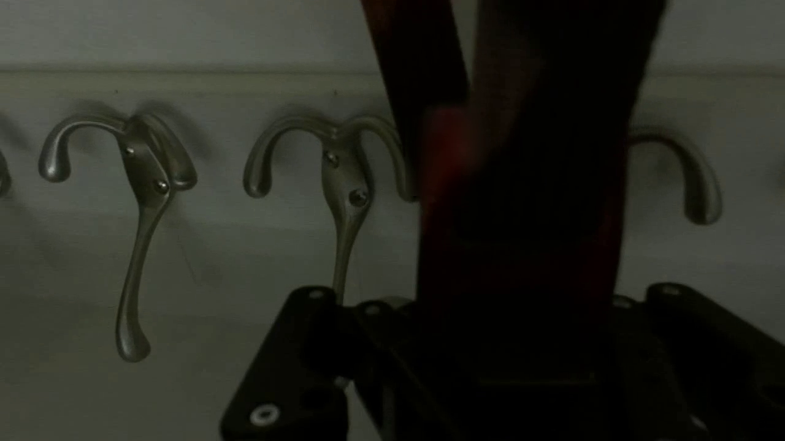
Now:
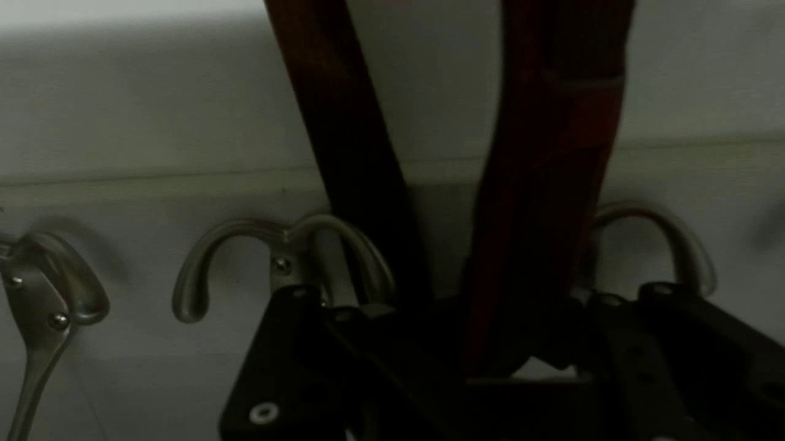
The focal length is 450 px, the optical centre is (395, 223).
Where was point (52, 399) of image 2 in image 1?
[157, 247]
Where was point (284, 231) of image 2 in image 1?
[334, 129]
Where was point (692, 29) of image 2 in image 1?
out of view
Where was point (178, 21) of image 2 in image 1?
out of view
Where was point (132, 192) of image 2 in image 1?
[214, 85]
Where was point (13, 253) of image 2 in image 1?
[127, 128]
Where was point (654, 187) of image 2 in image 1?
[683, 115]
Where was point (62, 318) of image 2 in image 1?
[163, 185]
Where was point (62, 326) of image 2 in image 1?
[163, 190]
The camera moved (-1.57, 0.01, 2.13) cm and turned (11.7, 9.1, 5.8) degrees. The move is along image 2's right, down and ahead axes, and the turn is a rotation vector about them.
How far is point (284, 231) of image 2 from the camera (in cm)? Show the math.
Match in image 1: (334, 129)
Lens distortion: small
Corrected for the turn = (334, 129) rotated by (-11.7, -9.1, -5.8) degrees = (256, 231)
Shift in x = 256 - 284 = -28 px
Pixels from centre = 256 - 395 = -139 px
Depth = (focal length * move right - pixels from centre * move ahead) / shift = (450 * (-1.57) - (-139) * 2.13) / (-28) = (-706.5 - (-296.07)) / (-28) = -410.43 / (-28) = 14.7 cm
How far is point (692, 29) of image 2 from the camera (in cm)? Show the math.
Match in image 1: out of view, so can't triangulate
Depth ~ 14.2 cm
